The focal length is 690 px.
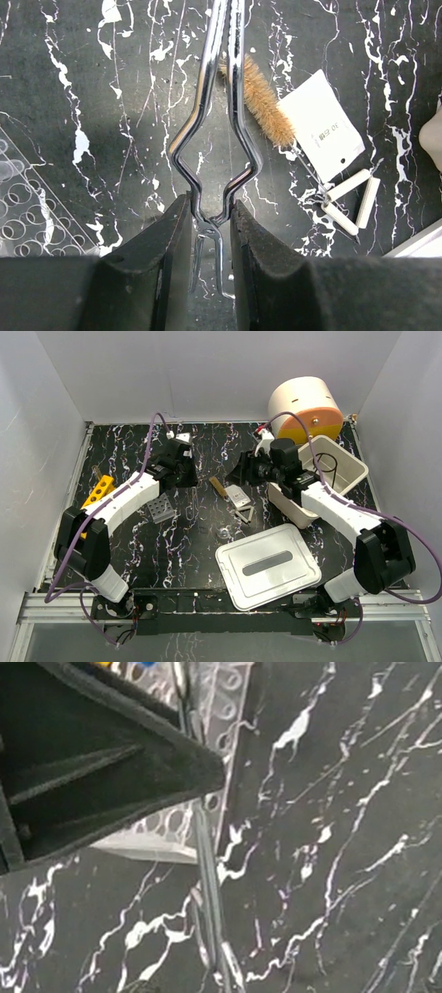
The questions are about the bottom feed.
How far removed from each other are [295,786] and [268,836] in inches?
1.28

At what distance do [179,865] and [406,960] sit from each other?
166mm

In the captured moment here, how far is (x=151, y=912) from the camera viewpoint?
44.1cm

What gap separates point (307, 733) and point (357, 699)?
0.034 m

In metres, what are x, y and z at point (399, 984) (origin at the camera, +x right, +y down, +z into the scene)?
(0.087, 0.076, 0.320)

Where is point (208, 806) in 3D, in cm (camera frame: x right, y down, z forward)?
(-0.6, -1.1, 42.5)

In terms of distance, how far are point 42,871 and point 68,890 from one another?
3.6 cm

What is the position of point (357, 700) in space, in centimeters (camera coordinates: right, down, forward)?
(7.5, -6.9, 38.0)

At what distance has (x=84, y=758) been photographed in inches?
8.71

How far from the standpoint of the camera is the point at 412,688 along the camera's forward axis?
0.359 meters

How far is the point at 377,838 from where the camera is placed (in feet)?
1.146

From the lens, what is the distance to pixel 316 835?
1.230ft

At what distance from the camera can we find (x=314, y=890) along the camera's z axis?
36.6 cm

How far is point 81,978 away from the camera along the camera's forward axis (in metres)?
0.467

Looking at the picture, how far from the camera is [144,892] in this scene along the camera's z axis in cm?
44.9

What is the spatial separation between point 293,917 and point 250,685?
151mm

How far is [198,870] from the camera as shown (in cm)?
42.0

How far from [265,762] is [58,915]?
0.635 feet
